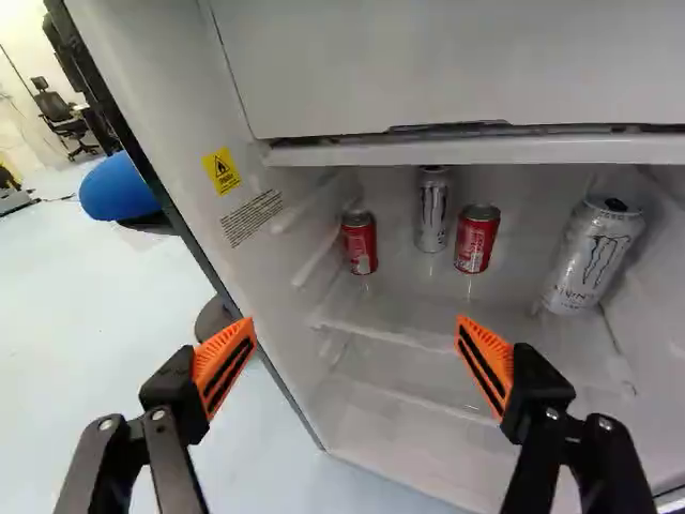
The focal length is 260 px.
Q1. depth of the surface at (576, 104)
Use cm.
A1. 14.8 centimetres, roughly.

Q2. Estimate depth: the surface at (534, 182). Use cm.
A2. The camera is 40.8 centimetres from the surface at (534, 182).

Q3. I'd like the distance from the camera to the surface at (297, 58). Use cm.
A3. 17.9 centimetres, roughly.

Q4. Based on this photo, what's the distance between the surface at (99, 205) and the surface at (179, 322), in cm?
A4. Approximately 63.4 centimetres.

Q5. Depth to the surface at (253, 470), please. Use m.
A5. Looks like 0.582 metres.

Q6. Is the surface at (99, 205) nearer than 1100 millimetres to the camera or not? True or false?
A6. true

